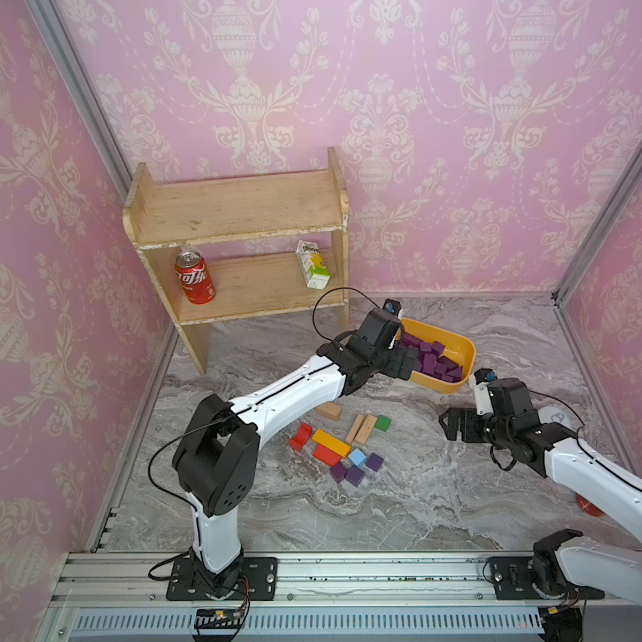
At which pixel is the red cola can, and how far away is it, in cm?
(192, 272), 83.9 cm
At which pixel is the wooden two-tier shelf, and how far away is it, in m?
(228, 249), 1.133 m
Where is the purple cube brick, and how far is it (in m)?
(354, 475), 0.862 m
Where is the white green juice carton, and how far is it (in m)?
(315, 274), 0.905 m
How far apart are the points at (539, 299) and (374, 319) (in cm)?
79.2
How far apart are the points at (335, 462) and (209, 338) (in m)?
0.522
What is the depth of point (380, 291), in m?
1.263
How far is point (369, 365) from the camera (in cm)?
67.1
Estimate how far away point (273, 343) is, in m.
1.123
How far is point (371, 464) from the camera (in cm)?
89.3
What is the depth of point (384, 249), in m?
1.131
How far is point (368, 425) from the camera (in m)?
0.944
